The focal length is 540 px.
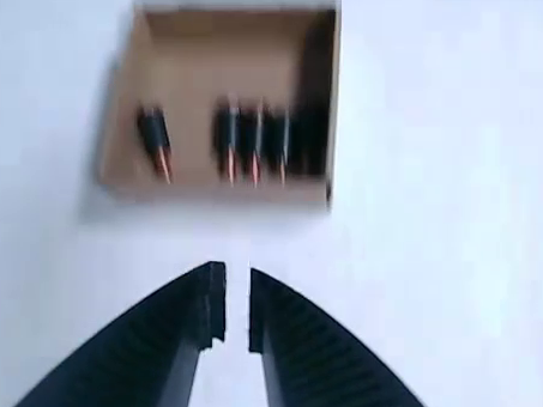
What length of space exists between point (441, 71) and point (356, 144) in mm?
87

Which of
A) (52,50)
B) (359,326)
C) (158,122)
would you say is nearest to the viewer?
(359,326)

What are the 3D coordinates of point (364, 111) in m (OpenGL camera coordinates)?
(0.069, 0.068, -0.399)

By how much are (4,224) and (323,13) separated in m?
0.278

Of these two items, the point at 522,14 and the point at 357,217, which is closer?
the point at 357,217

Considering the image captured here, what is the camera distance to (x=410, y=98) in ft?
1.312

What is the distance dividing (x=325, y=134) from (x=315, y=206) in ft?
0.165

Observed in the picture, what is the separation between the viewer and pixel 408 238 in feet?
1.186

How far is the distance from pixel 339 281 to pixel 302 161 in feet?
0.284

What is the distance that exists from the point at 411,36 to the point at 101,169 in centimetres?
25.4

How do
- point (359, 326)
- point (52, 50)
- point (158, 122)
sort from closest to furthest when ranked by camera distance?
1. point (359, 326)
2. point (158, 122)
3. point (52, 50)

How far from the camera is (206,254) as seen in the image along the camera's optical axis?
0.369m

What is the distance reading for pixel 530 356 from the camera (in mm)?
329

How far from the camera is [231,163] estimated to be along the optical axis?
1.250 feet

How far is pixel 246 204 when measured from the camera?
378mm

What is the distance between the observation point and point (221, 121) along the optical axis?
387 mm

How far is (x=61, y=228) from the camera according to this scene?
0.385 metres

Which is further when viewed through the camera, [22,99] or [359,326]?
[22,99]

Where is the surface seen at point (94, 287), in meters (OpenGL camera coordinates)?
(-0.121, -0.058, -0.367)

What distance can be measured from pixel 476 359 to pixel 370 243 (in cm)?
9.4

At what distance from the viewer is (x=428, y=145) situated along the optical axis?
385 mm

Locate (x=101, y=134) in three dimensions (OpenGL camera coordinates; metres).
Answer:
(-0.130, 0.053, -0.411)

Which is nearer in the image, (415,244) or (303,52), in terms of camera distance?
(415,244)
